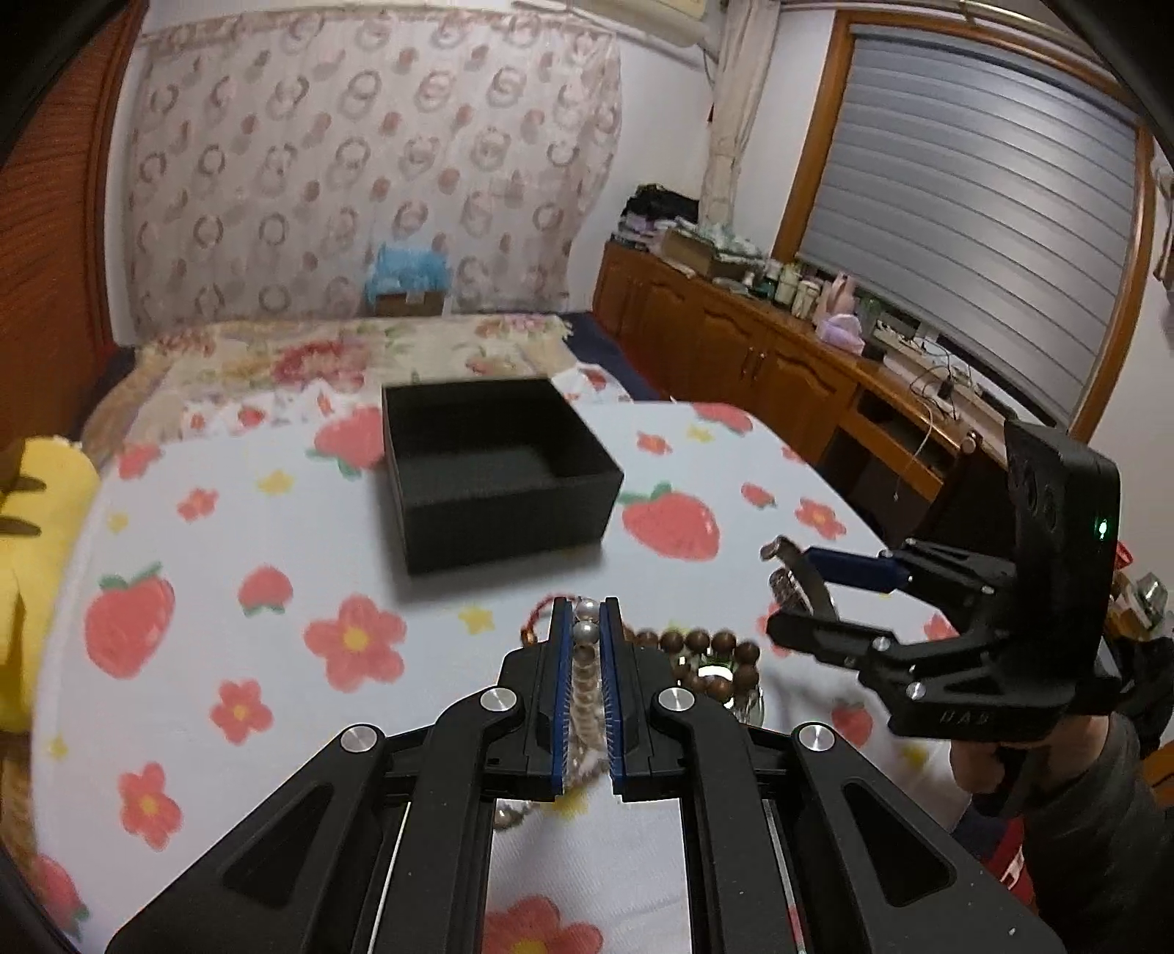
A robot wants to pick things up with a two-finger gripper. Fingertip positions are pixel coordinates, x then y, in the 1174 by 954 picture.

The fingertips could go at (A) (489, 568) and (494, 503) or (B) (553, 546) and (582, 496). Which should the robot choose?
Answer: A

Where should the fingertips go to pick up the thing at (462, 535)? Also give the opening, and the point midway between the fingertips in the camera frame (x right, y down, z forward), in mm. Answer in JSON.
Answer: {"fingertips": [[362, 456], [413, 460]], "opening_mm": 35, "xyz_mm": [-129, -26, 272]}

